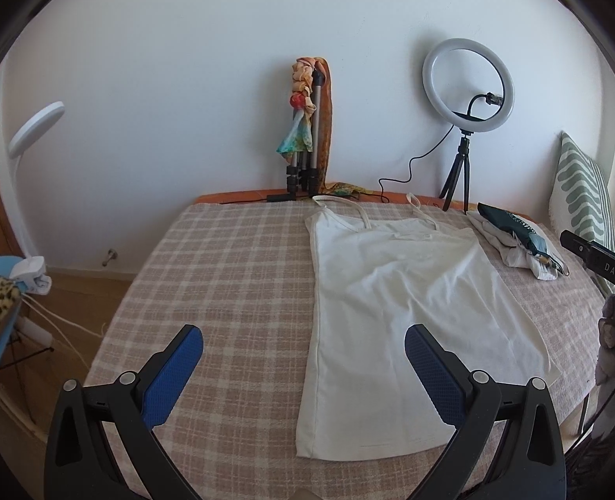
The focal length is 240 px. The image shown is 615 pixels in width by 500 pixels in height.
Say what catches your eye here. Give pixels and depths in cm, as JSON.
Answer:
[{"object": "checked cloth", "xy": [238, 278], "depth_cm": 33.4}]

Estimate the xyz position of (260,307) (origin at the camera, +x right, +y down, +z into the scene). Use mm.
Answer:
(-59, 72, 294)

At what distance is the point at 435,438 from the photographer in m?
0.151

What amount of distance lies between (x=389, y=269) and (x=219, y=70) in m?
0.559

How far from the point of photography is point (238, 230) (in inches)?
17.28

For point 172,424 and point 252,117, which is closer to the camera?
point 172,424

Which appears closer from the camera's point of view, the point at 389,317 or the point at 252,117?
the point at 389,317

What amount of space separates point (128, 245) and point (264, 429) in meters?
0.821

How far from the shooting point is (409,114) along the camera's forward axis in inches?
19.28

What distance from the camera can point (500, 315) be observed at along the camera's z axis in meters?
0.267

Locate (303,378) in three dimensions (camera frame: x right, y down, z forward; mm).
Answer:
(-3, 129, 217)

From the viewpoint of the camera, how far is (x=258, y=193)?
587 mm

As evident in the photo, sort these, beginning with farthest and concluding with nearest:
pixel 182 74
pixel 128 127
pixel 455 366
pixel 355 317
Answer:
pixel 128 127 > pixel 182 74 > pixel 355 317 > pixel 455 366

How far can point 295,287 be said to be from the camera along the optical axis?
323mm

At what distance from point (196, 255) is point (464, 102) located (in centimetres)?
73.3

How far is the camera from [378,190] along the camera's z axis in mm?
615

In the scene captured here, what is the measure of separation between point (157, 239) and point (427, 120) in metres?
0.875

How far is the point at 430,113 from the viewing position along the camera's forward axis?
0.482 meters
